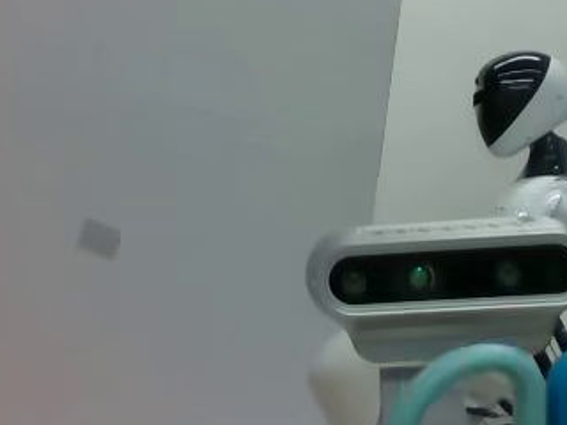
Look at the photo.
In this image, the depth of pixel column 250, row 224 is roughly 823 millimeters.
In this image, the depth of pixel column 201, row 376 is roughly 824 millimeters.
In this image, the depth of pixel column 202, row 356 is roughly 824 millimeters.
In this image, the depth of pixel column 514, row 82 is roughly 2173 millimeters.
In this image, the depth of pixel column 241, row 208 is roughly 824 millimeters.
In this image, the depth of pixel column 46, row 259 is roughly 831 millimeters.
